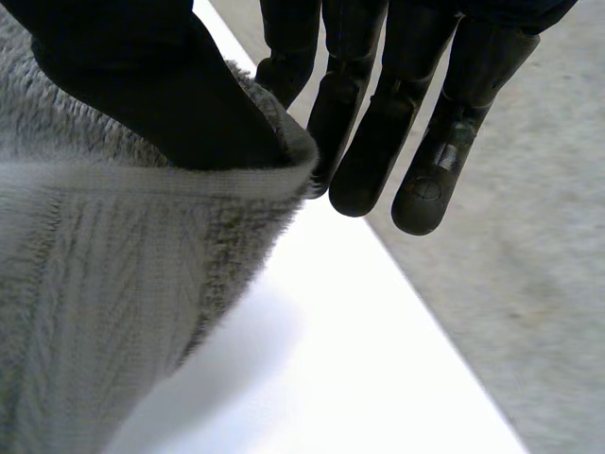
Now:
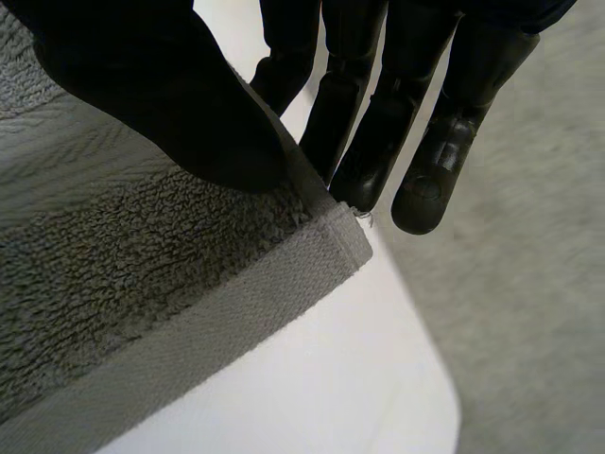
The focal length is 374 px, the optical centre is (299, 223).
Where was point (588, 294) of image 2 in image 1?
out of view
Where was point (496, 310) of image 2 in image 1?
[570, 389]
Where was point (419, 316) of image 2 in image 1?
[489, 396]
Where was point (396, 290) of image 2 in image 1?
[460, 374]
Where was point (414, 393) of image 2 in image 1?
out of view
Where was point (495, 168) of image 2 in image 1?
[538, 249]
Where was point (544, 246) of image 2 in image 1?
out of view
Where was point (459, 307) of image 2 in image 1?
[530, 386]
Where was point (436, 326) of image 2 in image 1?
[509, 406]
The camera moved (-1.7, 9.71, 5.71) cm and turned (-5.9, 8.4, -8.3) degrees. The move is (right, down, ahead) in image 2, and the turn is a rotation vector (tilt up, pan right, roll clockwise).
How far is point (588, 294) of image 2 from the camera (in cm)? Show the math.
In image 1: out of view, so can't triangulate
Estimated depth ≈ 47.2 cm
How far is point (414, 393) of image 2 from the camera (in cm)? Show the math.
In image 1: out of view, so can't triangulate
Estimated depth ≈ 51.0 cm
